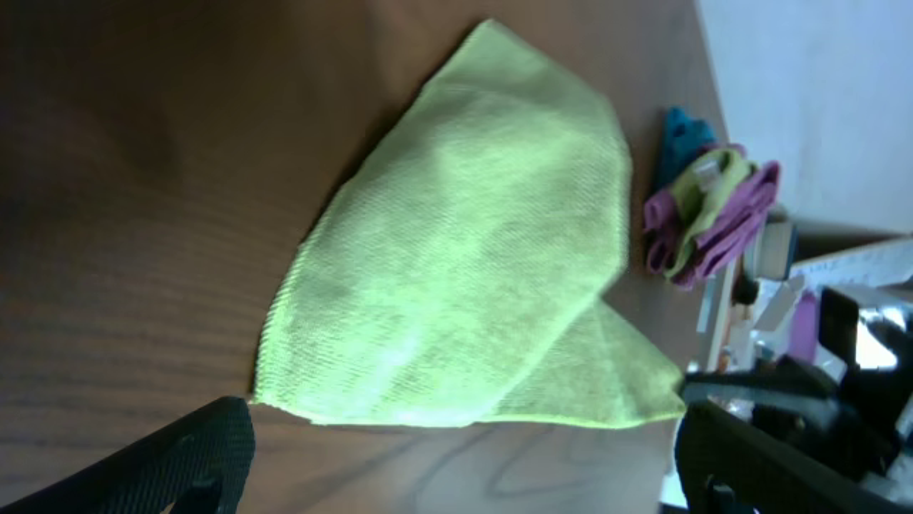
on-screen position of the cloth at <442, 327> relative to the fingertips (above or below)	above
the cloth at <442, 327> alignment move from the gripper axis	1 centimeter left, then 5 centimeters down
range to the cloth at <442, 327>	22 centimeters
